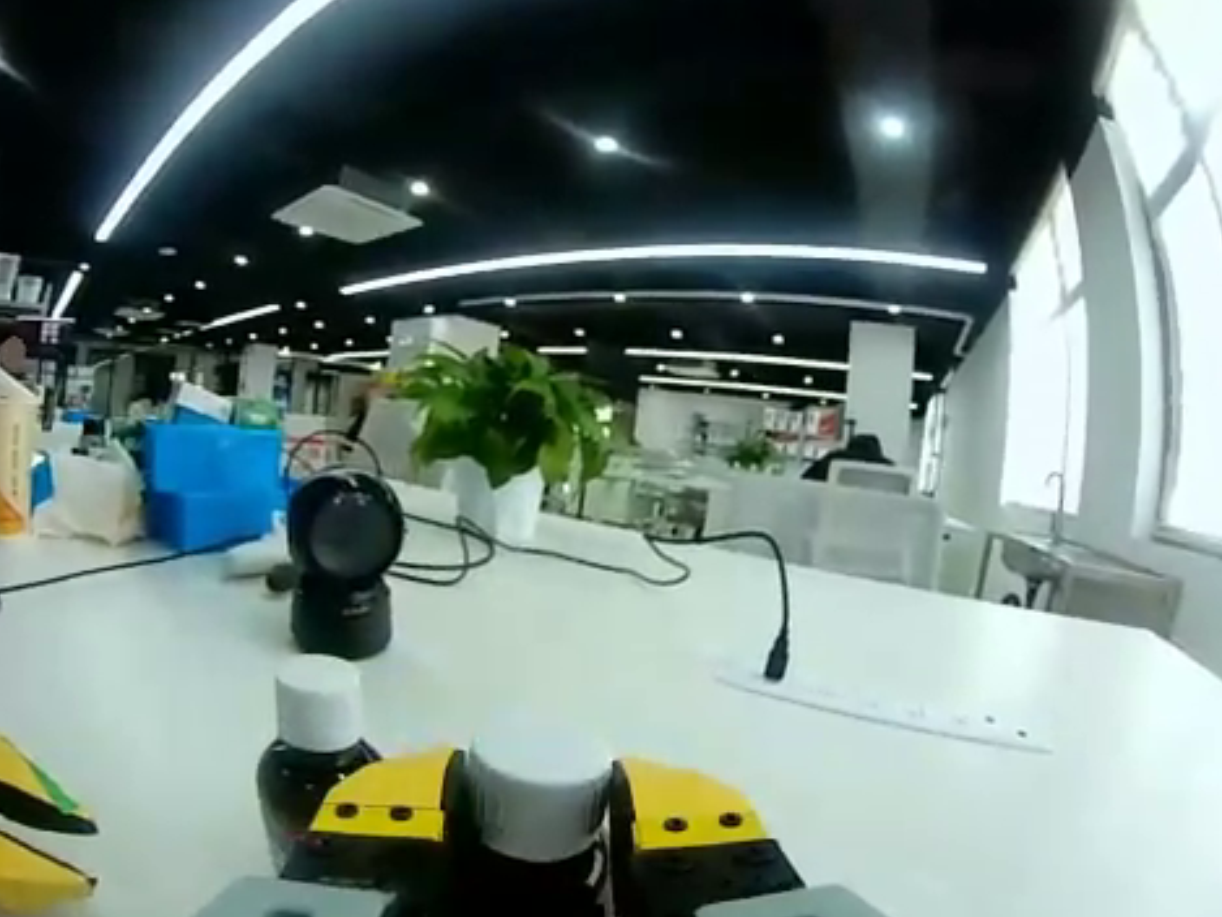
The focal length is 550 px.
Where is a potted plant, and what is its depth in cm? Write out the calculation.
Position in the image: (517, 423)
Endpoints: (432, 351), (557, 481)
Span in pixels = sqrt((557 - 432)**2 + (481 - 351)**2) = 180 px
Real span ~ 28.2 cm
Distance from the camera = focal length * real span / span in pixels = 550 * 28.2 / 180 = 86.2 cm
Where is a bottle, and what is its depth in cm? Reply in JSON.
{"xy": [319, 748], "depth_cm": 14.3}
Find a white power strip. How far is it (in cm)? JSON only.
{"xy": [962, 725], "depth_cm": 32.2}
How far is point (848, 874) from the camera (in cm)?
18.7
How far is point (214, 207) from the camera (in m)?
3.672
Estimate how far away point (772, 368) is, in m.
4.945
